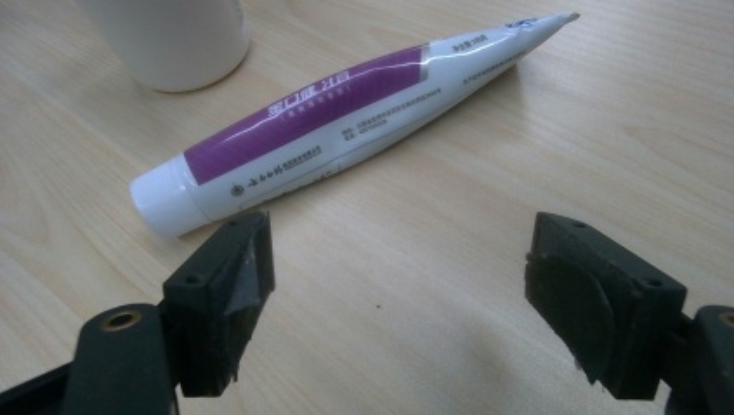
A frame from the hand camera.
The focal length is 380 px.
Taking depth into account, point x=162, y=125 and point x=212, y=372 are 0.166 m apart.
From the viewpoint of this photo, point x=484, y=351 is 0.126 m away.
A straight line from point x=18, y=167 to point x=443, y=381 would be 0.221 m long.
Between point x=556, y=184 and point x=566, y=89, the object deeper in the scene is point x=566, y=89.
